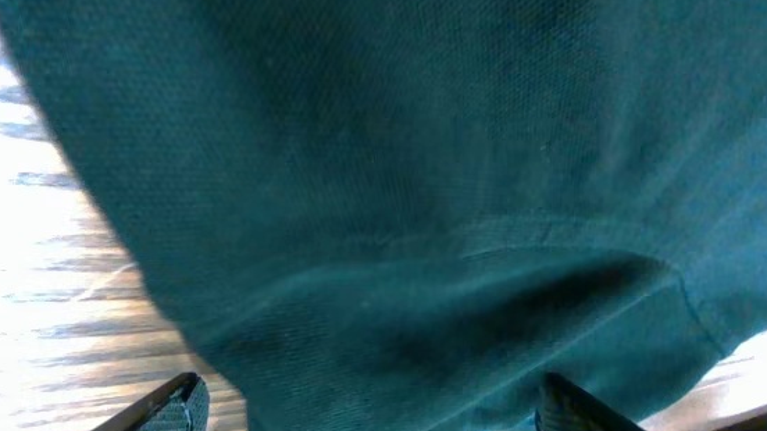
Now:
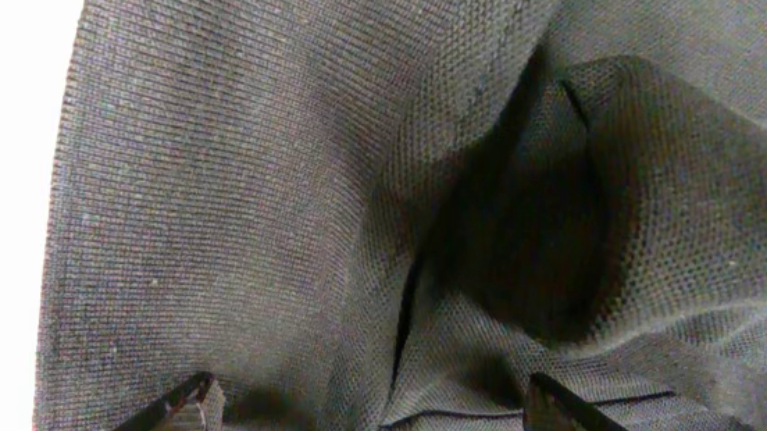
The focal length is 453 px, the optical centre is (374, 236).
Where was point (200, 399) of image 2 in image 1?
on the gripper
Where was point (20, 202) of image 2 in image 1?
out of view
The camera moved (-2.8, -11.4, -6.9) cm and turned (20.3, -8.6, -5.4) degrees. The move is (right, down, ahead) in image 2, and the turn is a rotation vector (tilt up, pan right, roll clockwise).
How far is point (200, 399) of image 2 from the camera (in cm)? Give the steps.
Same point in image 1: it moves with the camera, so can't triangulate
Depth ≈ 8.6 cm
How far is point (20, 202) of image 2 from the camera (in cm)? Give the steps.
Same point in image 1: out of view, so can't triangulate
Depth ≈ 8.1 cm
